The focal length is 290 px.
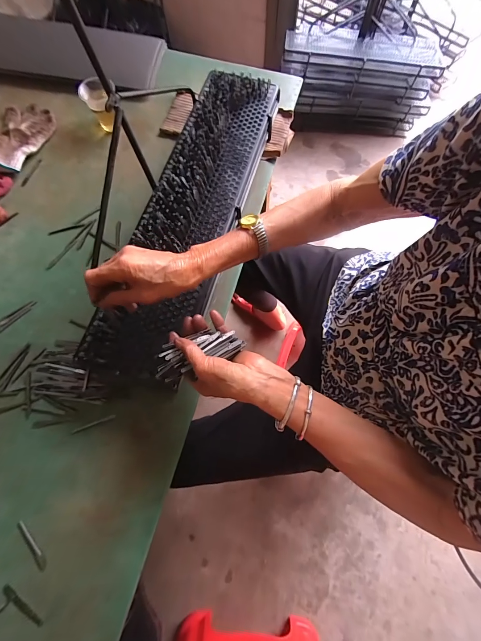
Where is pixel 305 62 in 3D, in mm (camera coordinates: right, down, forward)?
(267, -1049, 1101)

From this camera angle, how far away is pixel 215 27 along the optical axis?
1.304m

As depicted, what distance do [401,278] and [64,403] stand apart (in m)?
0.508

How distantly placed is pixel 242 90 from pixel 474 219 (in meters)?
0.517

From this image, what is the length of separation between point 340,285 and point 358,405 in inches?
8.66

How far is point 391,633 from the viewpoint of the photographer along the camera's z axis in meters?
0.867

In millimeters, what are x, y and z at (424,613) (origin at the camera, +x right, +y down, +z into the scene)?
(530, 835, 854)

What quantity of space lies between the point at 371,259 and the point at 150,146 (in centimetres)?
51.8

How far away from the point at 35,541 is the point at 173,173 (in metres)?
0.566

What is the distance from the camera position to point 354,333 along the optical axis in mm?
418

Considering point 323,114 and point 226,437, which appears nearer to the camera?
point 226,437

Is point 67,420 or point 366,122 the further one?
point 366,122

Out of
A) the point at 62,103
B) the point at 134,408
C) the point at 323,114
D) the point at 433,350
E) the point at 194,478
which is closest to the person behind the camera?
the point at 433,350

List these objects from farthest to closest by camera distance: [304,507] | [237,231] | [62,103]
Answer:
1. [304,507]
2. [62,103]
3. [237,231]

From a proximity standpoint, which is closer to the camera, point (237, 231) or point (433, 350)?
point (433, 350)

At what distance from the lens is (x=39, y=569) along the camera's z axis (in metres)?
0.416

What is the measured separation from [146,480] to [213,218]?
0.407 meters

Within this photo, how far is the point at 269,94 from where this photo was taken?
55.0 centimetres

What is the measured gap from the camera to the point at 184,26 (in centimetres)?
125.2

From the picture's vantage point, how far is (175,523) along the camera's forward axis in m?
0.934

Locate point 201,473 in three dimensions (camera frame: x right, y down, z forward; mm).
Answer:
(-69, 278, 559)

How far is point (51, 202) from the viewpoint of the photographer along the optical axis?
562 mm

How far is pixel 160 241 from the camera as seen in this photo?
44.8cm
